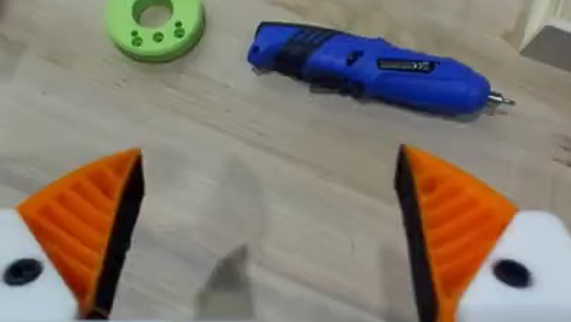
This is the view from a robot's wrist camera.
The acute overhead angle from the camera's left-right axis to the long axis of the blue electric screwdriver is 14 degrees.
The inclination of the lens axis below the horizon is 75 degrees.
